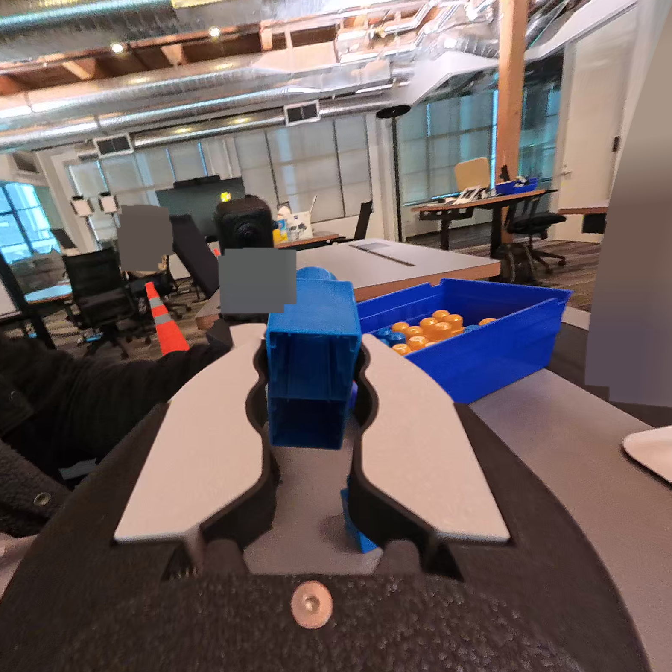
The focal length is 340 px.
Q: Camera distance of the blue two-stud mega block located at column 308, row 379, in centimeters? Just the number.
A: 12.6
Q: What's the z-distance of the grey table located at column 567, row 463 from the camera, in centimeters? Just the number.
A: 31.7
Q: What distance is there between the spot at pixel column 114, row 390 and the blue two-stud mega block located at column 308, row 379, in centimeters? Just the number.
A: 35.8
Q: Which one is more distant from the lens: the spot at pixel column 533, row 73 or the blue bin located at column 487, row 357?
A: spot at pixel column 533, row 73
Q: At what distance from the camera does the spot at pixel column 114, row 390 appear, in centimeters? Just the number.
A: 37.9
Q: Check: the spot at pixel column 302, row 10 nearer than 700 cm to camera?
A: Yes.
